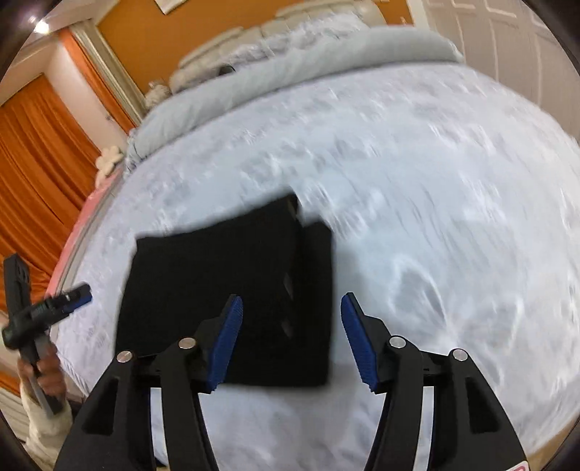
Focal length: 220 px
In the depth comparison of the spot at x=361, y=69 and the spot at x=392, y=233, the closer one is the spot at x=392, y=233.
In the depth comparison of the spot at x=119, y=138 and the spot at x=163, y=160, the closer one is the spot at x=163, y=160.
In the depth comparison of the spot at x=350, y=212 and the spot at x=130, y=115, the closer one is the spot at x=350, y=212.
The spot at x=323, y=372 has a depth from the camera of 16 cm.
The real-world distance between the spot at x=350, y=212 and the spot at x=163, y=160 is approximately 84 cm.
